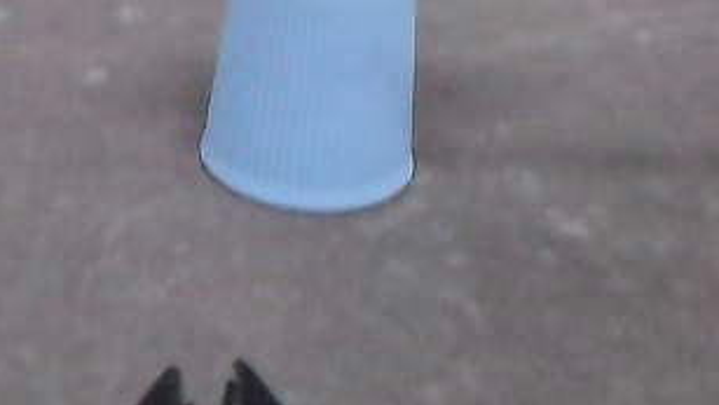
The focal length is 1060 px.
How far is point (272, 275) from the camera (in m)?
0.36
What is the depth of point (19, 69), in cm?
48.7
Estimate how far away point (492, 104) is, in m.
0.48
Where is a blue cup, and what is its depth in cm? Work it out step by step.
Location: (312, 87)
Opposite edges: (222, 34), (412, 37)
Span in the image = √((412 − 222)² + (37 − 34)²) = 190 px
Actual span ≈ 6.9 cm
Distance from the camera = focal length × actual span / span in the image = 1060 × 6.9 / 190 = 38.5 cm
